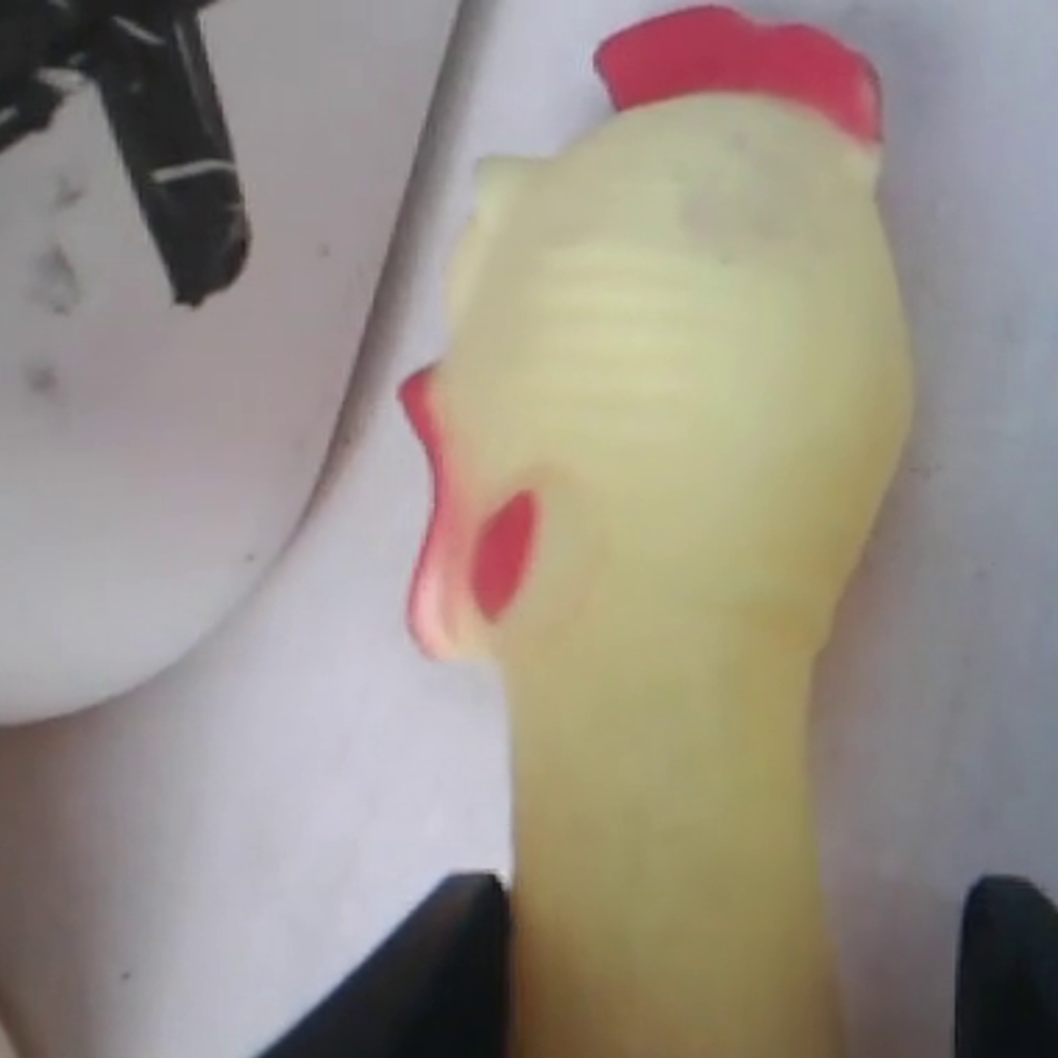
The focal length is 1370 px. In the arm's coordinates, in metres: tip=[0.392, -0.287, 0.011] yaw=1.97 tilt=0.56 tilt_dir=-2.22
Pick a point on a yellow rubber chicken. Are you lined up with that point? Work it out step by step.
Yellow rubber chicken: at (664, 410)
Going straight down, the gripper lands at: (744, 971)
Error right in the picture ≈ -0.003 m
Error up in the picture ≈ 0.047 m
Picture right, in the arm's axes = (cos(yaw), sin(yaw)) = (cos(1.97), sin(1.97)) = (-0.389, 0.921)
Picture up, in the arm's axes = (-sin(yaw), cos(yaw)) = (-0.921, -0.389)
Move = error right × picture right + error up × picture up = -0.003 × (-0.389, 0.921) + 0.047 × (-0.921, -0.389) = (-0.042, -0.021) m
Goal = tip + move = (0.392, -0.287) + (-0.042, -0.021) = (0.350, -0.308) m
Length of the move = √((-0.042)² + (-0.021)²) = 0.047 m
Lined up (within 0.02 m)? 0.047 ≥ 0.02, so no
